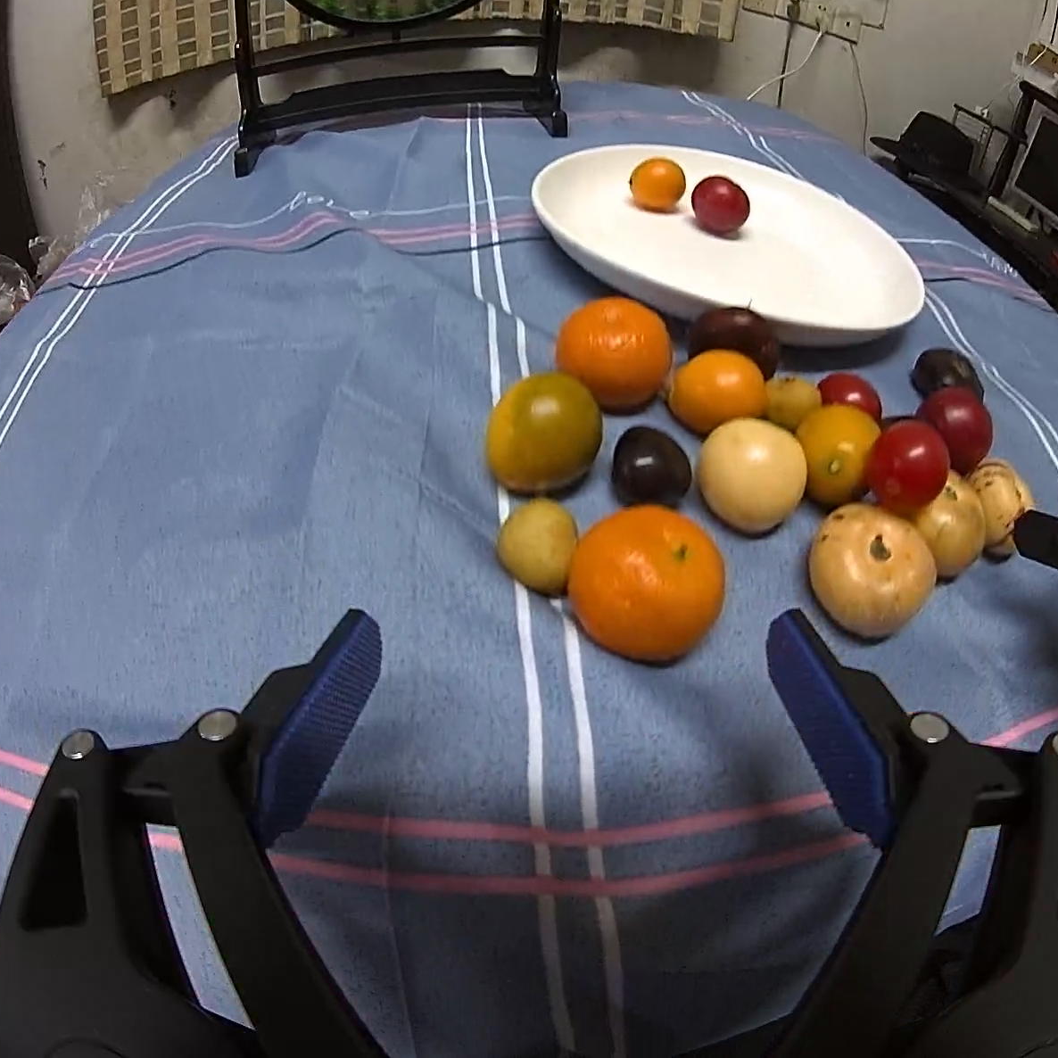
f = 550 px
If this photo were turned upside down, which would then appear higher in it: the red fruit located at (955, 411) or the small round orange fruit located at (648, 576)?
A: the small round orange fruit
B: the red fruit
A

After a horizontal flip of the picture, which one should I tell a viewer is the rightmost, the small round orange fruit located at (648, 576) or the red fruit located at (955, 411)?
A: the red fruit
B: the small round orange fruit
B

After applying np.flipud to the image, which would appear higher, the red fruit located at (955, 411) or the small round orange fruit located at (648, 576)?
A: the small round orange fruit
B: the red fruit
A

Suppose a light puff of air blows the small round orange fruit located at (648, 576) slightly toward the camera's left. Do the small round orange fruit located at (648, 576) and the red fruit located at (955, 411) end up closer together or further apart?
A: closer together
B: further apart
B

